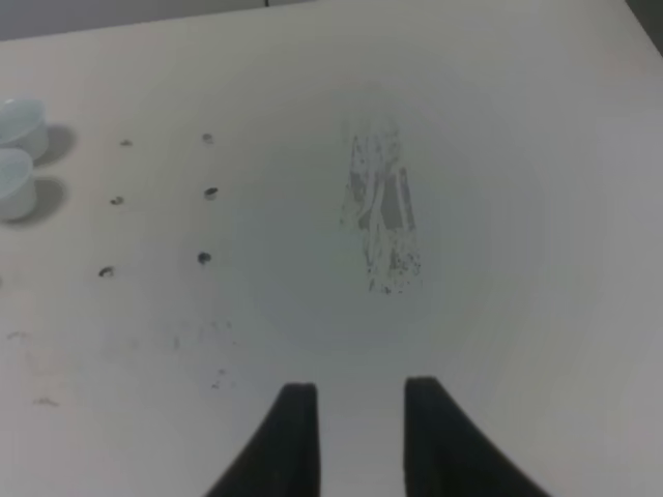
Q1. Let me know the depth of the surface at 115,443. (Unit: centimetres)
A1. 10.6

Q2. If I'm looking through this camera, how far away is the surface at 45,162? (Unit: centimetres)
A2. 57.0

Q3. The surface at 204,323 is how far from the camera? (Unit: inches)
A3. 17.2

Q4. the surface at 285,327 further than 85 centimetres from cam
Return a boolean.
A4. false

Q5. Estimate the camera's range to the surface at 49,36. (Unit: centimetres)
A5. 72.1

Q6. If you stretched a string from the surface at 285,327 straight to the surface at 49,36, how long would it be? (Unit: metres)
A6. 0.510

